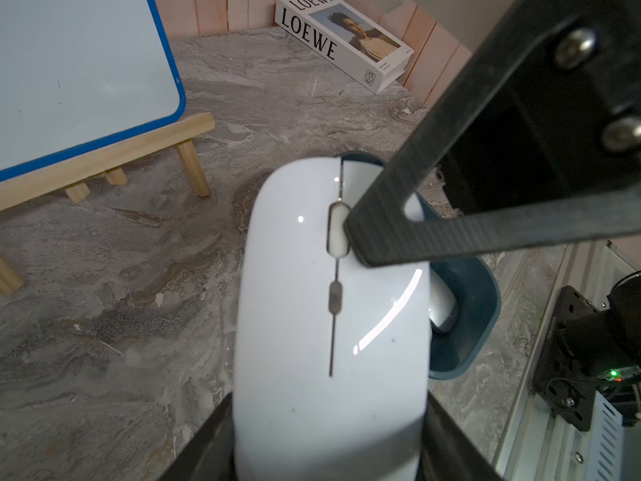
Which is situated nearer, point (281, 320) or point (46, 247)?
point (281, 320)

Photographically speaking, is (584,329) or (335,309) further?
(584,329)

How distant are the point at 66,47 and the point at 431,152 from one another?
0.237 metres

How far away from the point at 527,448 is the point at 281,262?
1.206 feet

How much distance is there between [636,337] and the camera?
10.97 inches

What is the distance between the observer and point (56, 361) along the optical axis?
0.702ft

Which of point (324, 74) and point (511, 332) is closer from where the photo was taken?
point (511, 332)

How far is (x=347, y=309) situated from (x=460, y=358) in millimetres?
234

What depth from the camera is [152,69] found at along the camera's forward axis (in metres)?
0.215

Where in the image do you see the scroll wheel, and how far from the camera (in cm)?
(337, 227), 7.3 cm

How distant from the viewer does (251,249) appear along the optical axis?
0.074m

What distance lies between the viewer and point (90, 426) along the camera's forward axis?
201mm

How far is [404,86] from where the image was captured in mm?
636

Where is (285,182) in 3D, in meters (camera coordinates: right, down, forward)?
(-0.010, -0.016, 0.080)

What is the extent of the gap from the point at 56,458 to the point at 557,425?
47.1 centimetres

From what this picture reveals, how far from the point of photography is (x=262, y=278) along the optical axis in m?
0.071

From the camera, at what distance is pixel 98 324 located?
0.234 metres

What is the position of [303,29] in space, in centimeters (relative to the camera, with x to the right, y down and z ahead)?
(-3.5, -39.8, 55.2)
